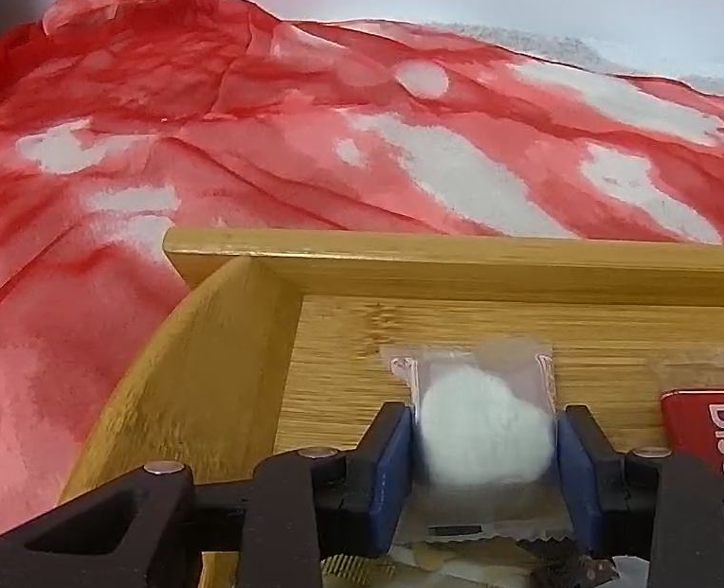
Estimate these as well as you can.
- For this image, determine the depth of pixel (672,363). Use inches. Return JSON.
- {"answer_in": 7.3}
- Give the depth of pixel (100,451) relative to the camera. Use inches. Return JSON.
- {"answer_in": 5.6}
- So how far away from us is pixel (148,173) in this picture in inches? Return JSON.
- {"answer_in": 11.1}
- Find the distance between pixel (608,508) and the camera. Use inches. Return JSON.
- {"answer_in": 3.8}
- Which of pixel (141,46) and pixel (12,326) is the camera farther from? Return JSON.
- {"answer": "pixel (141,46)"}
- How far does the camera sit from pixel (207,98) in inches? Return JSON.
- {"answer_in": 13.4}
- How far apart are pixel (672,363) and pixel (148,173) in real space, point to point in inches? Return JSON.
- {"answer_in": 8.4}
